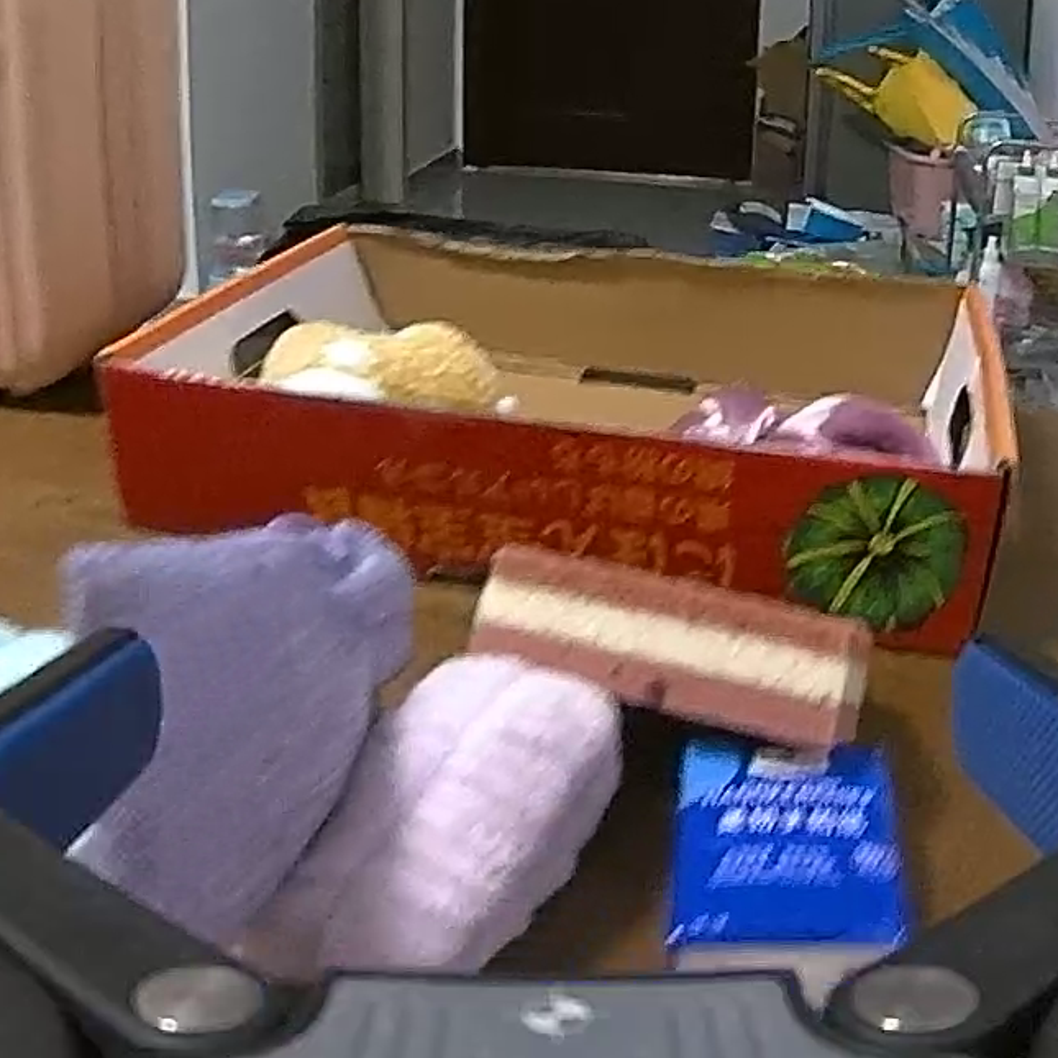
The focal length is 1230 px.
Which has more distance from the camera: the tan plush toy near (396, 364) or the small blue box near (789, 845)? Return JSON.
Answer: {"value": "tan plush toy"}
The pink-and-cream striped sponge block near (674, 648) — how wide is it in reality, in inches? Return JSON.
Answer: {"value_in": 1.3}
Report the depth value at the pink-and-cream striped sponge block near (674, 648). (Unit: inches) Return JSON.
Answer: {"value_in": 11.7}
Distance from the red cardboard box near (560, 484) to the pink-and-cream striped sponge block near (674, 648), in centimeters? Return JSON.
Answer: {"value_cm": 10.7}
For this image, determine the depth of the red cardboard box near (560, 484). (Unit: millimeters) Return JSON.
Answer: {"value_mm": 396}
